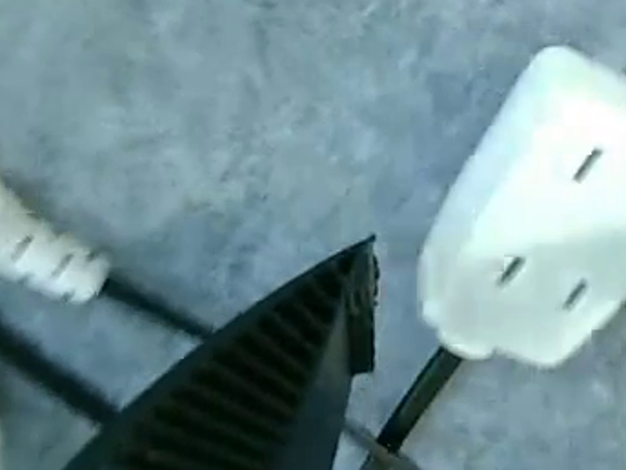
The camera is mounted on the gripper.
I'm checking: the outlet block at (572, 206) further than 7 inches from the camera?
No.
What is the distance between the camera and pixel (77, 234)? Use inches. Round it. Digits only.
6
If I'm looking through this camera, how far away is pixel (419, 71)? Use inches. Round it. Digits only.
5
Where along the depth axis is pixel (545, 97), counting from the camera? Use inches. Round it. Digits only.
5
